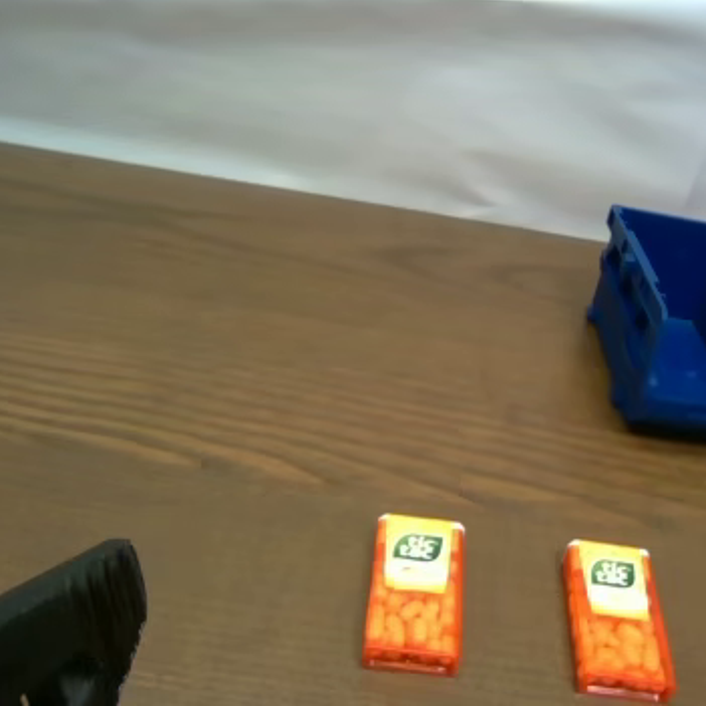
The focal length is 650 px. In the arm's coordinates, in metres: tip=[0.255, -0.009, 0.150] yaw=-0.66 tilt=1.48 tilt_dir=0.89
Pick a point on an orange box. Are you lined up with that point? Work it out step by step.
Orange box: pixel (415, 584)
Where the gripper would land if lowered vertically: below the image
Gap right in the image ≈ 0.005 m
Gap up in the image ≈ 0.106 m
Image right, in the arm's axes = (cos(yaw), sin(yaw)) = (cos(-0.66), sin(-0.66)) = (0.790, -0.613)
Image up, in the arm's axes = (-sin(yaw), cos(yaw)) = (0.613, 0.790)
Move = gap right · image right + gap up · image up = 0.005 · (0.790, -0.613) + 0.106 · (0.613, 0.790) = (0.069, 0.081) m
Target = tip + move = (0.255, -0.009) + (0.069, 0.081) = (0.324, 0.072) m
Distance to move = √(0.069² + 0.081²) = 0.106 m
Lined up (within 0.02 m)? 0.106 ≥ 0.02, so no
